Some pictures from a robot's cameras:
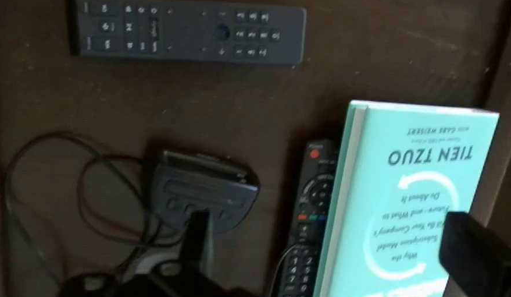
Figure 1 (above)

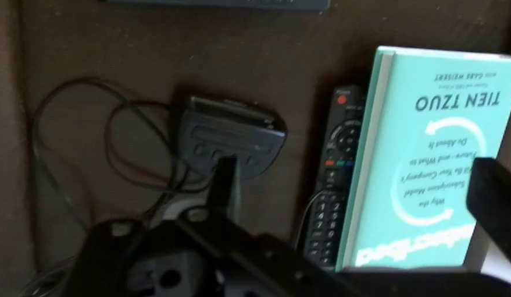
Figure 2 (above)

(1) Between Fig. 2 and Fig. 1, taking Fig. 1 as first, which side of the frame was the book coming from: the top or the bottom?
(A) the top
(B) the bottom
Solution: B
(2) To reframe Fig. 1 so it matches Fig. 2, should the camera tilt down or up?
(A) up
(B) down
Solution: B
